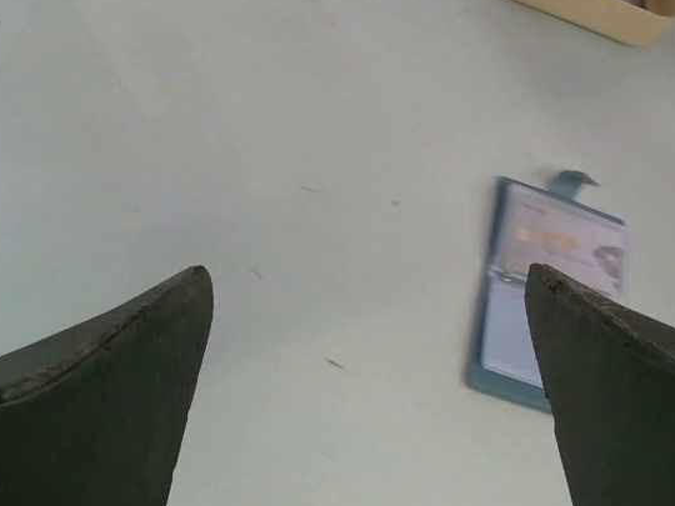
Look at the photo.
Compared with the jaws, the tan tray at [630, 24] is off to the right.
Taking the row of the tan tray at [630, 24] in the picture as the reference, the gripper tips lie below it.
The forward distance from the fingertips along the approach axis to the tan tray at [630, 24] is 357 mm.
